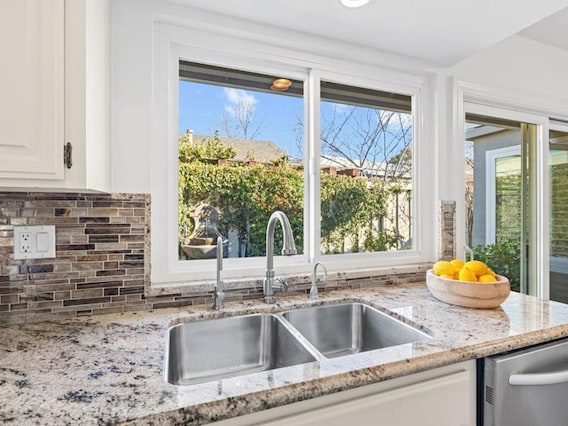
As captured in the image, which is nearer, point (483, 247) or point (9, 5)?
point (9, 5)

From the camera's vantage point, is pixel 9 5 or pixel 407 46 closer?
pixel 9 5

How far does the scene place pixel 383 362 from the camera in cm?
89

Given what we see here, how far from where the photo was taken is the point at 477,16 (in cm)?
145

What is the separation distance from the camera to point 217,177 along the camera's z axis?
1566mm

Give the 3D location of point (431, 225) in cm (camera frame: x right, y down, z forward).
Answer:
(86, 7, 197)

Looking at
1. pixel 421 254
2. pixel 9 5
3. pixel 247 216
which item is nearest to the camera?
pixel 9 5

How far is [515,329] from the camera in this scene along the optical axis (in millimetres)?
1106

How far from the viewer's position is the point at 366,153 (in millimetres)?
1862

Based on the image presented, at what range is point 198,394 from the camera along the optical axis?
0.74 meters

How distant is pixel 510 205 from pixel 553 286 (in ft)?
2.48

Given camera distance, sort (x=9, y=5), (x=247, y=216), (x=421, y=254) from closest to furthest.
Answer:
1. (x=9, y=5)
2. (x=247, y=216)
3. (x=421, y=254)

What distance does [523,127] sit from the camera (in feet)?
7.55

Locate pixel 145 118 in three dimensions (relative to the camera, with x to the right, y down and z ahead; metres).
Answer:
(-0.56, -0.38, 1.38)

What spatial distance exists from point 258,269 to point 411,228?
95 cm

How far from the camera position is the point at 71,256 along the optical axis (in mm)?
1257

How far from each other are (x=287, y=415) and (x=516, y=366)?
72 centimetres

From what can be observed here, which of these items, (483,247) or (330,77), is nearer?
(330,77)

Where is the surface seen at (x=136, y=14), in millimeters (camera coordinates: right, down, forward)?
(-584, -787, 1356)

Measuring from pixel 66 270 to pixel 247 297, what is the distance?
27.4 inches

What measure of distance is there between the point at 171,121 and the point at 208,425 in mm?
1183

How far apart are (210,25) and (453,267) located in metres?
1.48

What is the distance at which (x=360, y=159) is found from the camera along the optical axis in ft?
6.07
